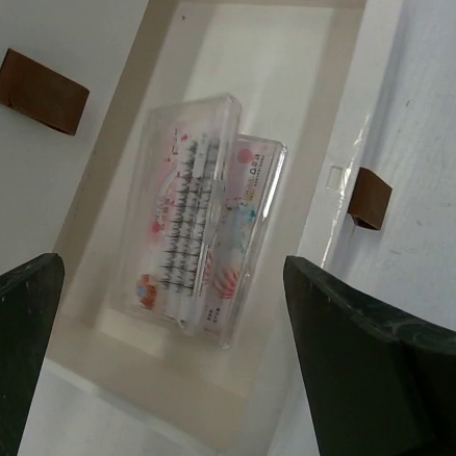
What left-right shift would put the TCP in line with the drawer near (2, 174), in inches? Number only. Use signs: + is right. -2.7
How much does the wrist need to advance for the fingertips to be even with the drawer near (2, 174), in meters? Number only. 0.035
